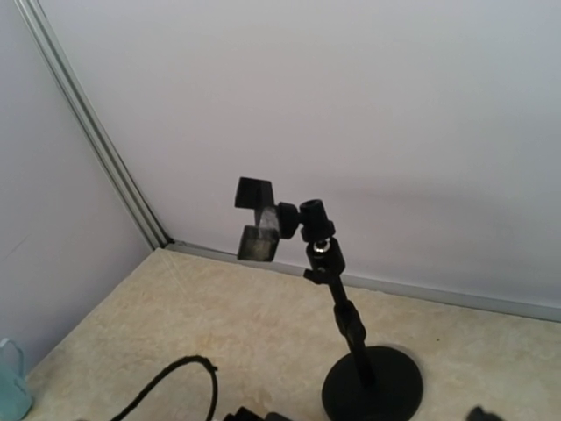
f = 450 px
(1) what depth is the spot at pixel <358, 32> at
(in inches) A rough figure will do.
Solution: 17
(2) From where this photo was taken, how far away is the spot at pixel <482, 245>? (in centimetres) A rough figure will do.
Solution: 50
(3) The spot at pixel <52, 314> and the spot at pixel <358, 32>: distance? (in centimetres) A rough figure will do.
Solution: 73
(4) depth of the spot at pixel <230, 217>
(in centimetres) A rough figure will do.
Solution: 77
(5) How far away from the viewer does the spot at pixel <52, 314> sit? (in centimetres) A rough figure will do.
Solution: 79
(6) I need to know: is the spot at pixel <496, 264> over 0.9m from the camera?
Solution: no
